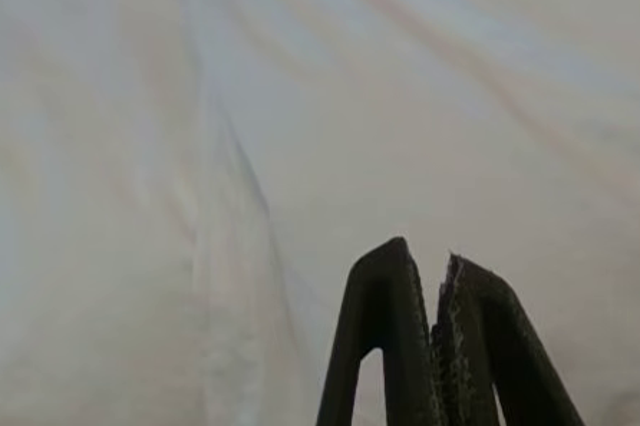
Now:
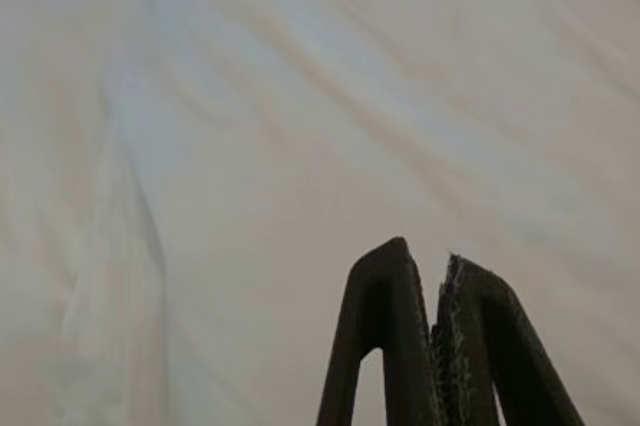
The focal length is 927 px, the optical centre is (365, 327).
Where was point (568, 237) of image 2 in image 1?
[638, 127]
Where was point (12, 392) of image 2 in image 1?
[162, 342]
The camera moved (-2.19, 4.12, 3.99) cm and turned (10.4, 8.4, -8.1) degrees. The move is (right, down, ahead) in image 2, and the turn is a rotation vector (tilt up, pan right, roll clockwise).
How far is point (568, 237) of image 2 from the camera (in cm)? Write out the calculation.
Match in image 1: (638, 127)
Lens distortion: small
Without the rotation = (638, 127) rotated by (-10.4, -8.4, 8.1) degrees = (504, 330)
Parallax in y = 330 - 237 = 93 px
Pixels from centre = 330 - 327 = 3 px
Depth = (focal length * move down - pixels from centre * move ahead) / parallax = (927 * 4.12 - 3 * 3.99) / 93 = (3819.24 - 11.97) / 93 = 3807.27 / 93 = 40.9 cm
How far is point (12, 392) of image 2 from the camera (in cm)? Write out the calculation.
Match in image 1: (162, 342)
Lens distortion: small
Without the rotation = (162, 342) rotated by (-10.4, -8.4, 8.1) degrees = (-4, 476)
Parallax in y = 476 - 392 = 84 px
Pixels from centre = 476 - 327 = 149 px
Depth = (focal length * move down - pixels from centre * move ahead) / parallax = (927 * 4.12 - 149 * 3.99) / 84 = (3819.24 - 594.51) / 84 = 3224.73 / 84 = 38.4 cm
